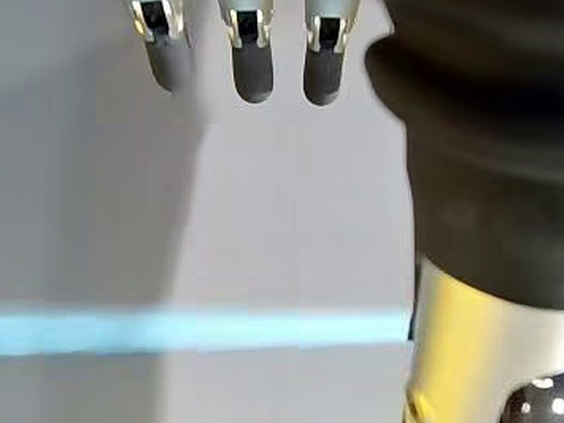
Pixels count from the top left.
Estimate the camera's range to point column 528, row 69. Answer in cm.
7.9 centimeters
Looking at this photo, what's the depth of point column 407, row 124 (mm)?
99 millimeters
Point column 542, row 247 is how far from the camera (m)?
0.099 meters
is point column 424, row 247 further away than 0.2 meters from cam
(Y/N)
N
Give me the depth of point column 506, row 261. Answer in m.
0.105 meters
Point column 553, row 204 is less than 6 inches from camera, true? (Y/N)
Y
